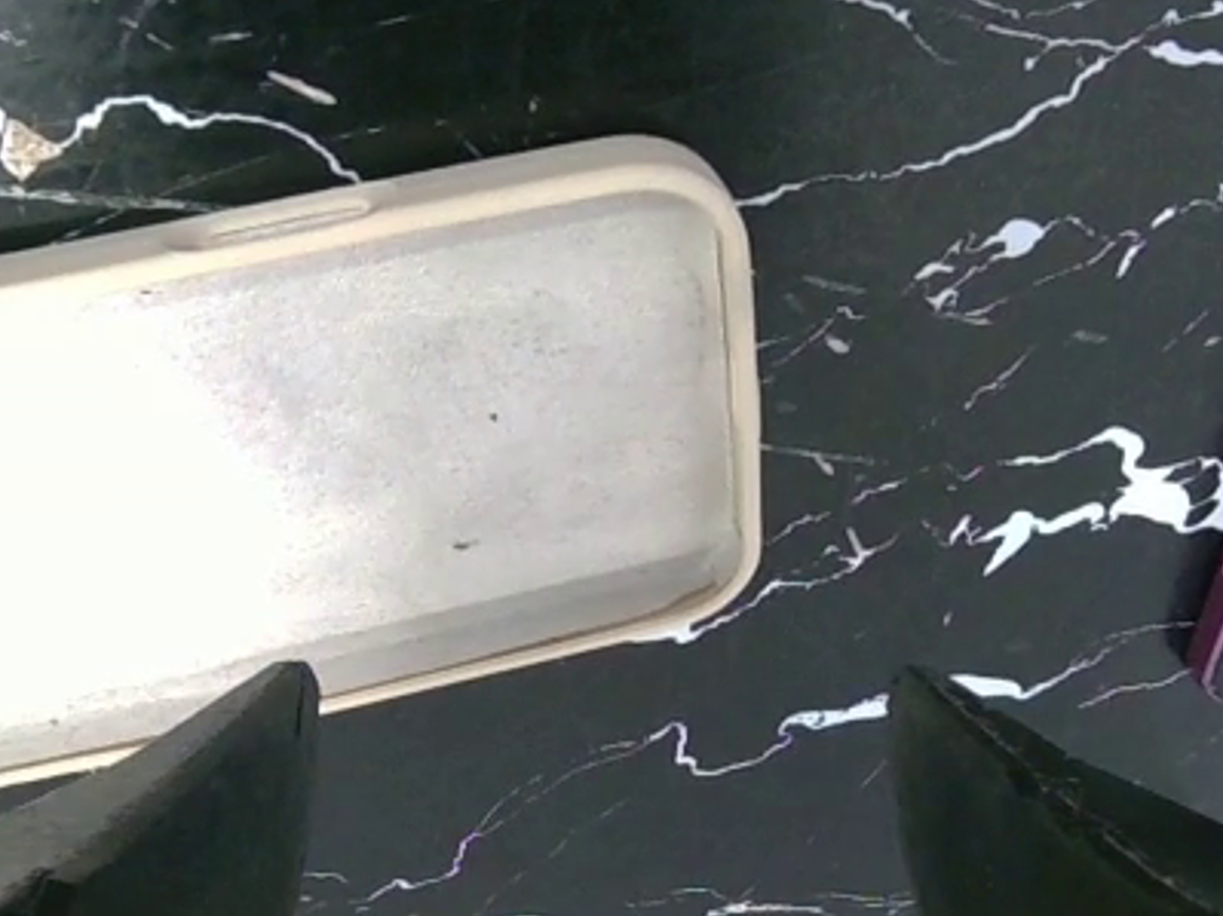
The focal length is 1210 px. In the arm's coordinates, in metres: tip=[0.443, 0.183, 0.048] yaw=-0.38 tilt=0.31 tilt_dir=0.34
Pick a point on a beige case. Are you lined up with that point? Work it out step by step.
Beige case: at (412, 433)
Spot straight below the gripper: (543, 507)
Gap right in the picture ≈ -0.017 m
Gap up in the picture ≈ 0.016 m
Picture right, in the arm's axes = (cos(yaw), sin(yaw)) = (cos(-0.38), sin(-0.38)) = (0.929, -0.371)
Picture up, in the arm's axes = (-sin(yaw), cos(yaw)) = (0.371, 0.929)
Move = gap right × picture right + gap up × picture up = -0.017 × (0.929, -0.371) + 0.016 × (0.371, 0.929) = (-0.010, 0.021) m
Goal = tip + move = (0.443, 0.183) + (-0.010, 0.021) = (0.433, 0.204) m
Length of the move = √((-0.010)² + 0.021²) = 0.023 m
Lined up (within 0.02 m)? 0.023 ≥ 0.02, so no
